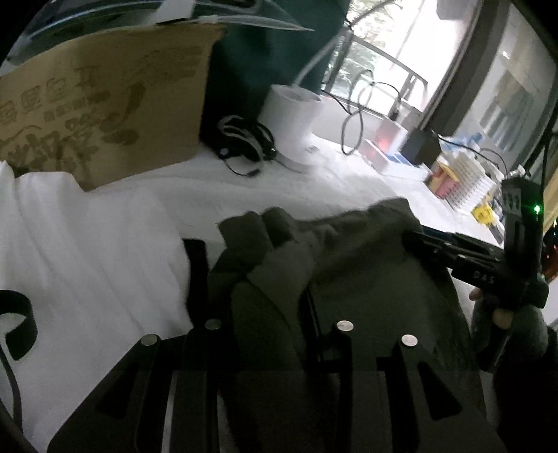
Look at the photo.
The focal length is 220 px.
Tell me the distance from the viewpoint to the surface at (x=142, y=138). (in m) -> The depth is 0.132 metres.
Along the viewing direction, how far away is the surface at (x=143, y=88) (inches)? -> Close to 3.9 inches.
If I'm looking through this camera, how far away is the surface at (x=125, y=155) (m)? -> The camera is 0.131 metres from the surface at (x=125, y=155).
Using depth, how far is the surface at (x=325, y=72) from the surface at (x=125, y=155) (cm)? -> Roughly 24.6 centimetres.
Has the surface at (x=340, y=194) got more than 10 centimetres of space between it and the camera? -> yes
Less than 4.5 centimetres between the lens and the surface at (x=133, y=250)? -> no
